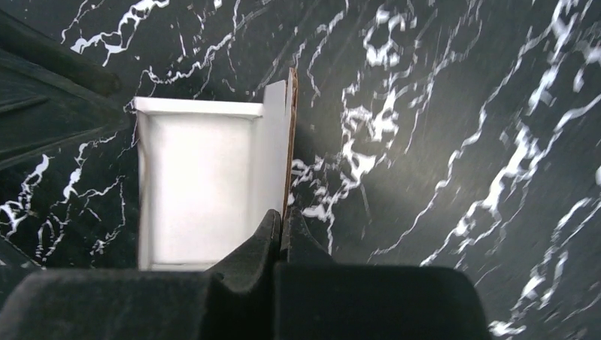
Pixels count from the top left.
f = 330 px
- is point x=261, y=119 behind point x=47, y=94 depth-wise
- Yes.
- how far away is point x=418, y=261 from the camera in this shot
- Around 248 millimetres.
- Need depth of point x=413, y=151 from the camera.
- Around 247 millimetres.
